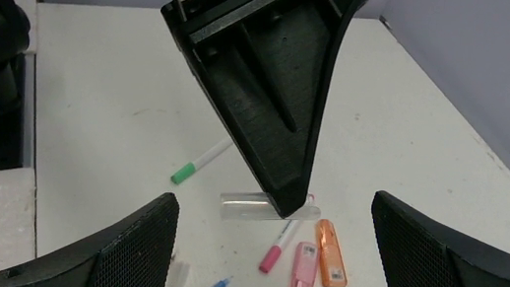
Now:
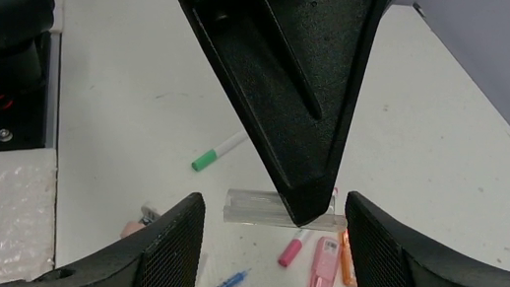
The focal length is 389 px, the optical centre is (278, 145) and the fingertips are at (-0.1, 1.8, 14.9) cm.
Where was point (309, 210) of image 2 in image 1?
[291, 205]
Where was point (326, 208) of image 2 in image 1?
[303, 203]
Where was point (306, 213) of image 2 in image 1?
[289, 208]
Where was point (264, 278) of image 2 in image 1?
[246, 285]
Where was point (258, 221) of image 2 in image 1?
[249, 218]
